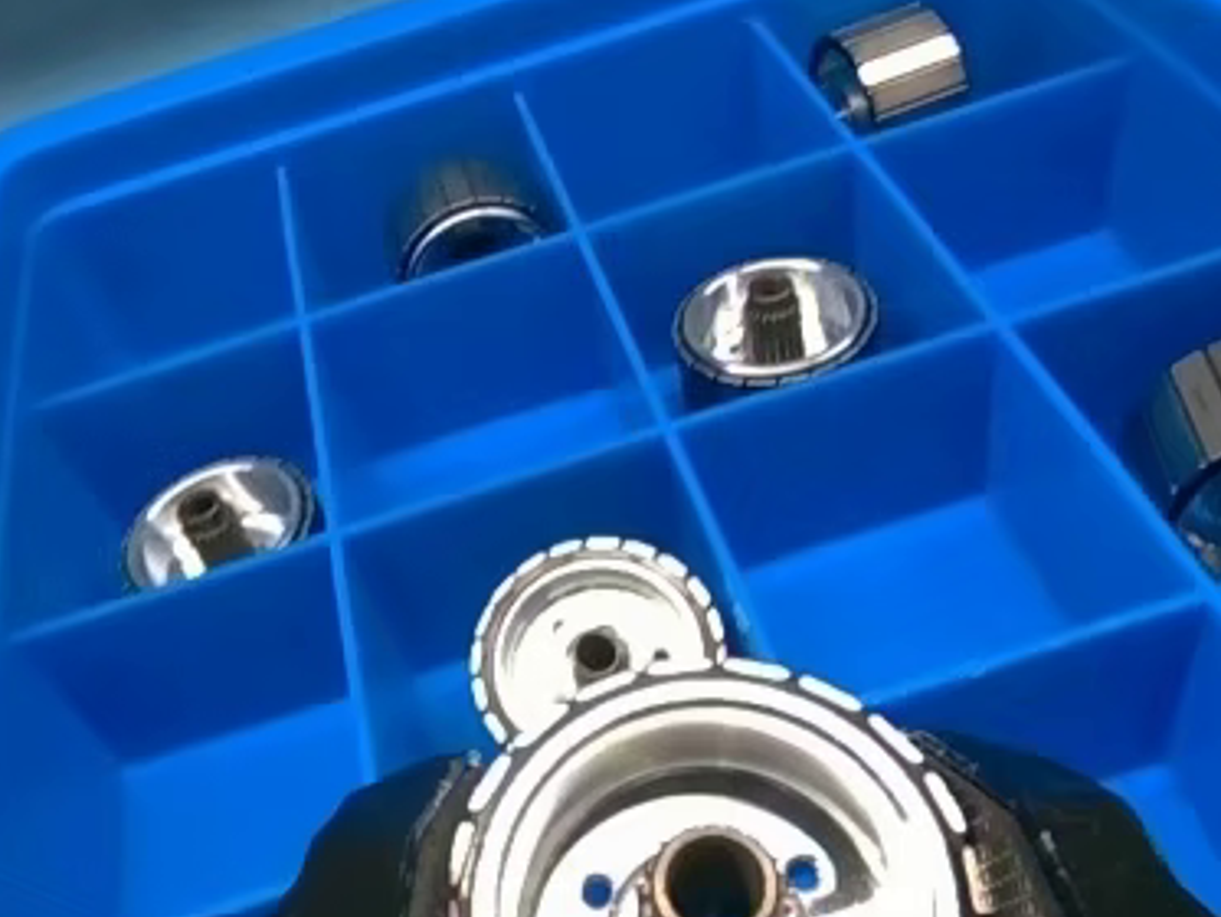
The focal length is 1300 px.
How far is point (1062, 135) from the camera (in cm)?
22.7
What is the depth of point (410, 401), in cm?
23.7
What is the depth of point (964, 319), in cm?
20.0
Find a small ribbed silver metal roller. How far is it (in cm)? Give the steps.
Pixel: (888, 67)
Edge pixels: (822, 92), (957, 42)
Size in pixels = sqrt((957 - 822)**2 + (92 - 42)**2) = 144 px
Physical size ~ 2.6 cm
Distance = focal length * physical size / size in pixels = 1300 * 2.6 / 144 = 23.5 cm
